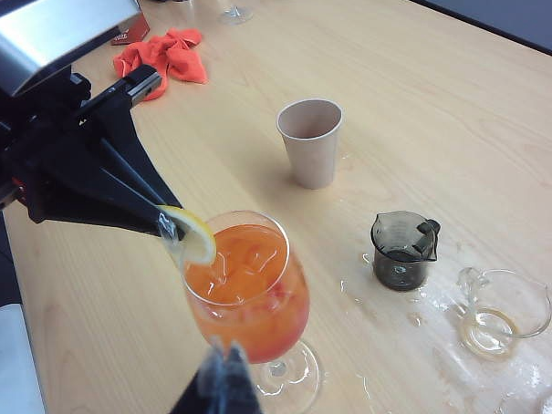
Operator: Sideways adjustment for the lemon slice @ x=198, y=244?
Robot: The lateral move that lines the hand up with the lemon slice @ x=198, y=244 is 0.031 m left.
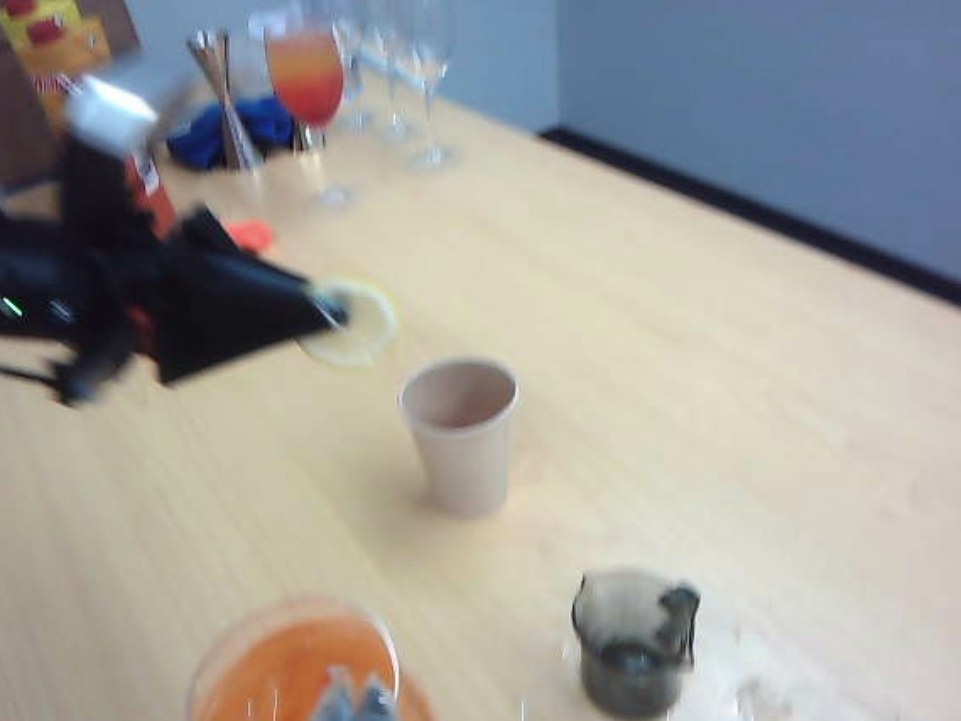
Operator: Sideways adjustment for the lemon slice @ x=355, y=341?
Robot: The lateral move that lines the hand up with the lemon slice @ x=355, y=341 is 0.030 m left.
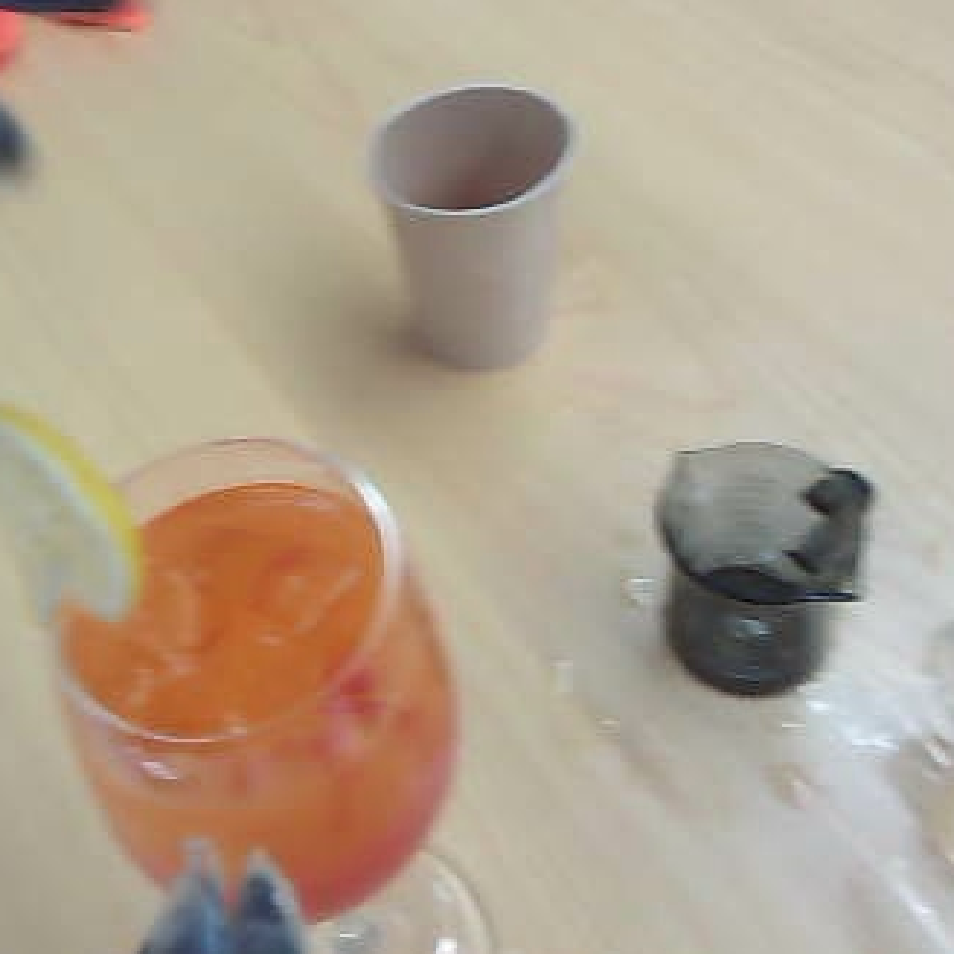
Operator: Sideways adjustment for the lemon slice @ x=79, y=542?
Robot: The lateral move that lines the hand up with the lemon slice @ x=79, y=542 is 0.044 m left.
